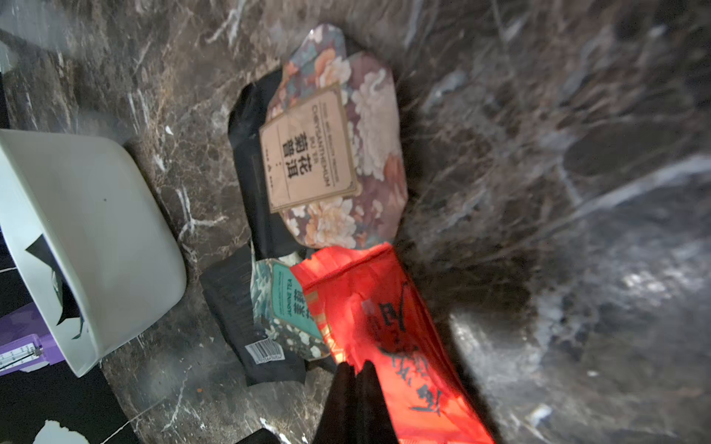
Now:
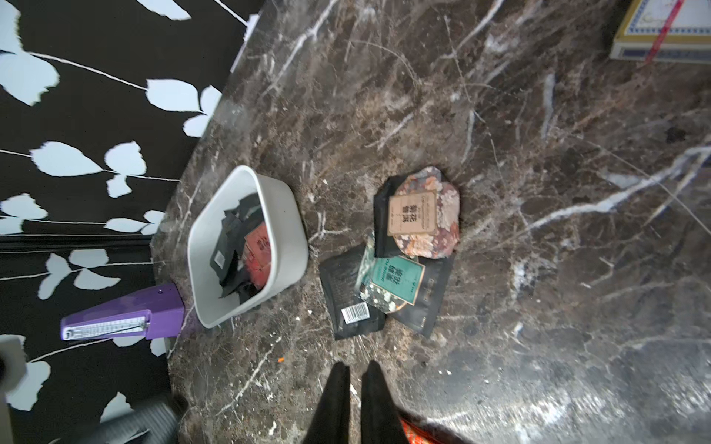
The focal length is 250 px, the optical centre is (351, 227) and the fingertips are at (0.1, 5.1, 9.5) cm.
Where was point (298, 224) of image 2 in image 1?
[150, 214]
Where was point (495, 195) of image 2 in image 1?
[494, 128]
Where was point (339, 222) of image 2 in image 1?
[209, 206]
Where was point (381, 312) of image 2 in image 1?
[301, 358]
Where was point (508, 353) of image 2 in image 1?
out of view
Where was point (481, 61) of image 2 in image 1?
out of view
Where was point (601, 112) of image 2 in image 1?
out of view
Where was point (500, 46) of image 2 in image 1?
out of view
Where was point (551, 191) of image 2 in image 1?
[671, 99]
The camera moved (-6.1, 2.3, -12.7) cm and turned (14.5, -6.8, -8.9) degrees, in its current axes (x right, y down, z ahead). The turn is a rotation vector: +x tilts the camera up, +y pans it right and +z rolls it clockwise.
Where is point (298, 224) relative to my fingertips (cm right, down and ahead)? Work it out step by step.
In image 1: (150, 214)
Lens distortion: small
Without the rotation = (150, 214) rotated by (-14.5, 6.8, 8.9) degrees = (193, 249)
Shift in x = 193 - 298 = -105 px
Pixels from centre = 193 - 351 = -158 px
Depth = (focal length * move right - pixels from centre * move ahead) / shift = (250 * (-6.1) - (-158) * (-12.7)) / (-105) = (-1525 - 2006.6) / (-105) = -3531.6 / (-105) = 33.6 cm
Right of the camera = (x - centre x) * depth / focal length = (298 - 351) * 33.6 / 250 = -7.1 cm
Down from the camera = (y - centre y) * depth / focal length = (224 - 227) * 33.6 / 250 = -0.4 cm
Offset = (right, down, depth) - fingertips = (-7.1, -0.4, 33.6) - (0.1, 5.1, 9.5) = (-7.2, -5.5, 24.1) cm
Is that point where the fingertips would close? no
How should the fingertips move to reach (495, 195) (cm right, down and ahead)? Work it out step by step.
In image 1: (494, 128)
Lens distortion: small
Without the rotation = (494, 128) rotated by (-14.5, 6.8, 8.9) degrees = (536, 216)
Shift in x = 536 - 495 = 41 px
Pixels from centre = 536 - 351 = 185 px
Depth = (focal length * move right - pixels from centre * move ahead) / shift = (250 * (-6.1) - 185 * (-12.7)) / 41 = (-1525 - (-2349.5)) / 41 = 824.5 / 41 = 20.1 cm
Right of the camera = (x - centre x) * depth / focal length = (495 - 351) * 20.1 / 250 = 11.6 cm
Down from the camera = (y - centre y) * depth / focal length = (195 - 227) * 20.1 / 250 = -2.6 cm
Offset = (right, down, depth) - fingertips = (11.6, -2.6, 20.1) - (0.1, 5.1, 9.5) = (11.5, -7.7, 10.6) cm
Is that point where the fingertips would close? no
